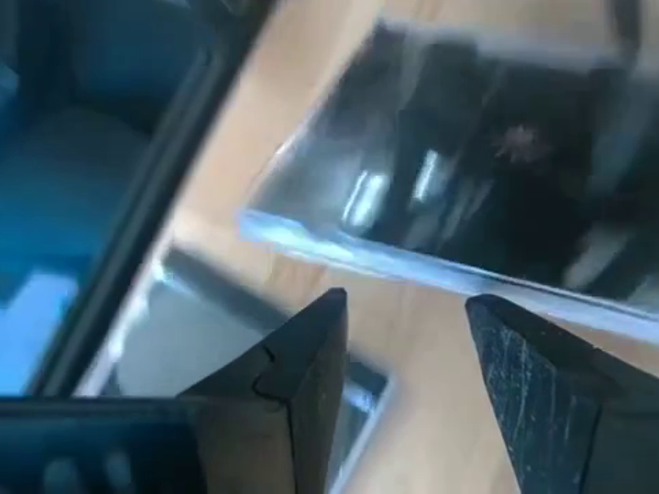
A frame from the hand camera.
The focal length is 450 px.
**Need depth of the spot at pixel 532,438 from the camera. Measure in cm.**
The camera is 7.8cm from the spot at pixel 532,438.

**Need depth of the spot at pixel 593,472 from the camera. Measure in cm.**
6.0cm from the camera.

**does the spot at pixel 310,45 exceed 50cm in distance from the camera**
No

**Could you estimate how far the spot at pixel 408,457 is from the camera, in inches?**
The camera is 6.3in from the spot at pixel 408,457.

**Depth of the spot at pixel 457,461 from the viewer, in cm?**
Roughly 15.4cm from the viewpoint.

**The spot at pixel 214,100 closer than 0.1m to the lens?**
No

